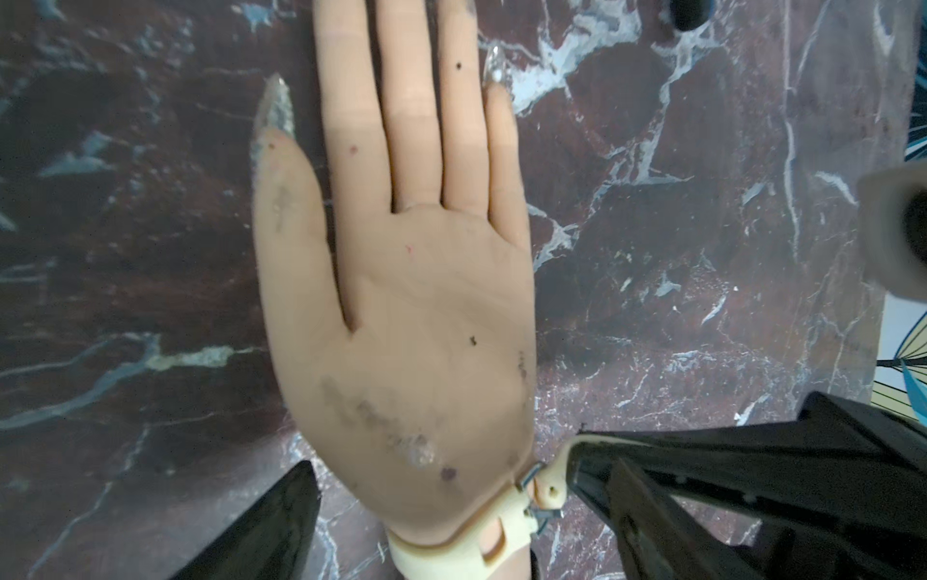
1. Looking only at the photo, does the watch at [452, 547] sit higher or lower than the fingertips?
lower
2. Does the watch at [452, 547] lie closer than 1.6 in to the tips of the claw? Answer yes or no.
yes
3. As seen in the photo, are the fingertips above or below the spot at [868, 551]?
above
